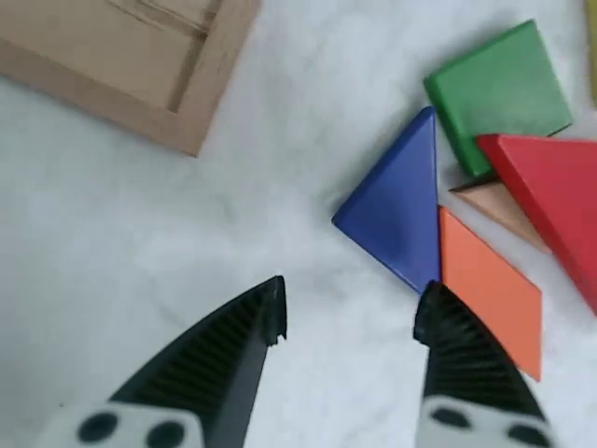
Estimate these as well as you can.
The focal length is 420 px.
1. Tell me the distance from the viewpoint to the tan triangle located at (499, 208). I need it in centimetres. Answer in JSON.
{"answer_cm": 13.3}
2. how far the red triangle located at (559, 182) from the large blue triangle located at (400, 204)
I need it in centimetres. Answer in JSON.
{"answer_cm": 4.7}
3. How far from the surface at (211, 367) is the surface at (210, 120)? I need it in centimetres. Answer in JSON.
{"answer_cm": 7.0}
